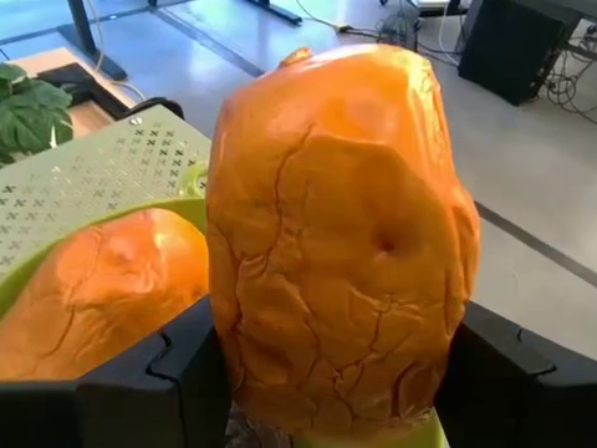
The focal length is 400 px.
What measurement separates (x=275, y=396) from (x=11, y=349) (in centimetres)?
8.1

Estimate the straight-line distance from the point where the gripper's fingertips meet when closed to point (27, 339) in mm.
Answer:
85

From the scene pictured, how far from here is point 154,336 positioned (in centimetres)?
7.1

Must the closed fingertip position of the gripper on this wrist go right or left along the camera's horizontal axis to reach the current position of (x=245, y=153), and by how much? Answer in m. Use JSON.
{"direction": "left", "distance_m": 0.018}

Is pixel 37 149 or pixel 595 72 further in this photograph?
pixel 595 72

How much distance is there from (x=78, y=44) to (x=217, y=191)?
2.897 metres

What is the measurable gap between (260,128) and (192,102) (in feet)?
7.317

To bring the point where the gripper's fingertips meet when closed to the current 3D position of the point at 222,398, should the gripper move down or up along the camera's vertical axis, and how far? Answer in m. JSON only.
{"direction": "down", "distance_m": 0.017}

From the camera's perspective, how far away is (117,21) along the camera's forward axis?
2687 millimetres

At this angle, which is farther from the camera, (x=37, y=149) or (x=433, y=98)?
(x=37, y=149)

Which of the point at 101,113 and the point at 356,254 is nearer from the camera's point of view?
the point at 356,254

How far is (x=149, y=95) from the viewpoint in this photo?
2.147 metres

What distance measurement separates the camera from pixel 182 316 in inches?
3.16

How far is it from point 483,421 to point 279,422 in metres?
0.040

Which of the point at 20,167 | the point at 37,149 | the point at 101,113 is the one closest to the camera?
the point at 20,167

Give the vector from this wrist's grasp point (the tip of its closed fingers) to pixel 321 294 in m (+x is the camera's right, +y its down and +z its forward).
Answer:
(-0.005, -0.006, -0.039)

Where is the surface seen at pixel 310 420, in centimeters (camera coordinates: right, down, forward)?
(0.2, 4.0, 8.2)

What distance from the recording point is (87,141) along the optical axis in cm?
29.7

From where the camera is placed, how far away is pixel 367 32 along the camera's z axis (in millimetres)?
2841

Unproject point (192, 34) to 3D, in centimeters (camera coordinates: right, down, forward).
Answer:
(-71.4, -127.3, 267.6)

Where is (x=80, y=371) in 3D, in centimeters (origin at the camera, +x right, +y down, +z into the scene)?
(-5.7, 3.9, 10.4)

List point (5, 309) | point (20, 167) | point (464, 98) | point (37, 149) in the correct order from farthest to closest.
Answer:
point (464, 98)
point (37, 149)
point (20, 167)
point (5, 309)

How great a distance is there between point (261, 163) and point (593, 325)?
170.1 centimetres

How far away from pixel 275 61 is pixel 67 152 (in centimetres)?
243.2

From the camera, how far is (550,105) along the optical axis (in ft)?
7.762

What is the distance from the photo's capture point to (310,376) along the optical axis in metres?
0.077

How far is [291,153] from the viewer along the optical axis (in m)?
0.065
